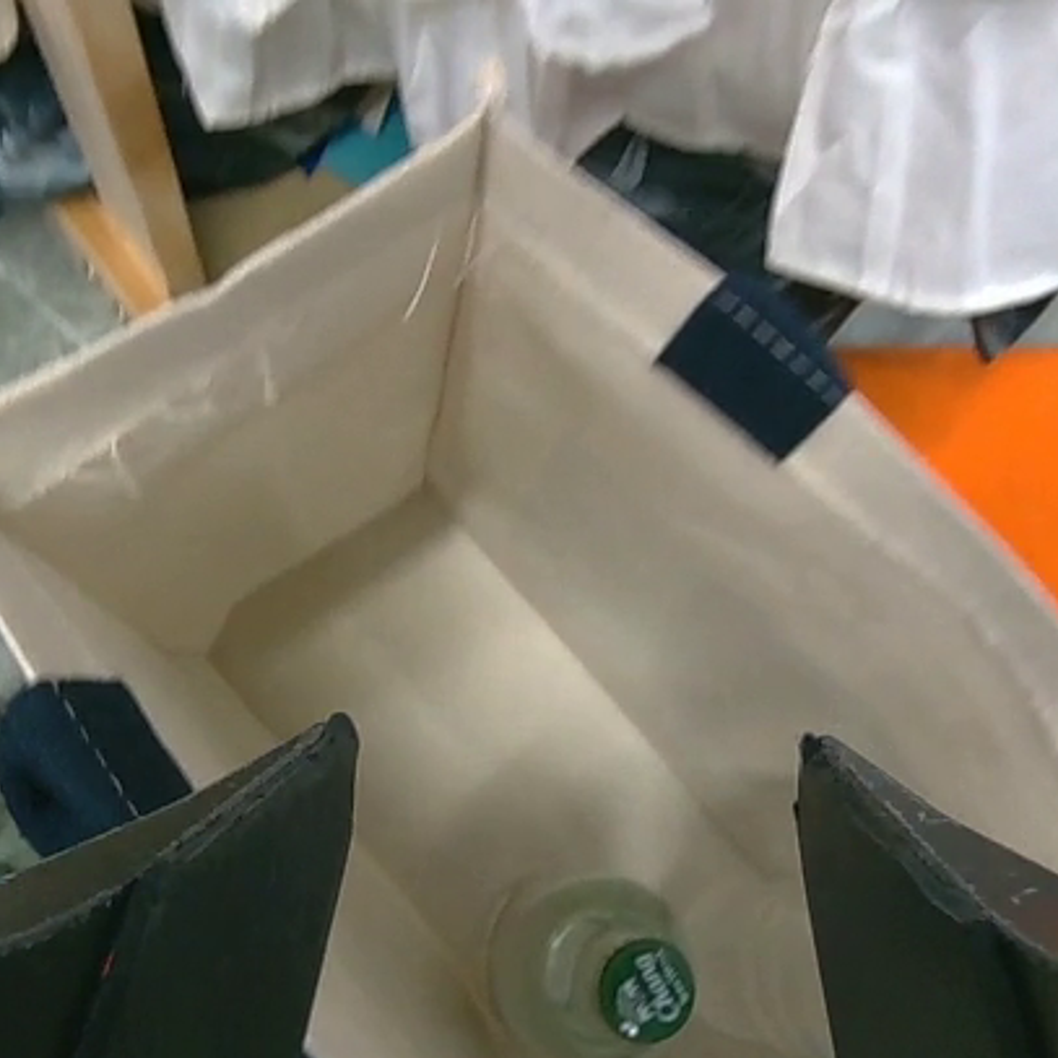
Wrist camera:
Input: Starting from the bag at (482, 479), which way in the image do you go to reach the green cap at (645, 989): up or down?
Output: down
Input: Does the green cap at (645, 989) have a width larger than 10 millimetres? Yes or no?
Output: yes
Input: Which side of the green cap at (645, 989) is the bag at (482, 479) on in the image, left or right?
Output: left
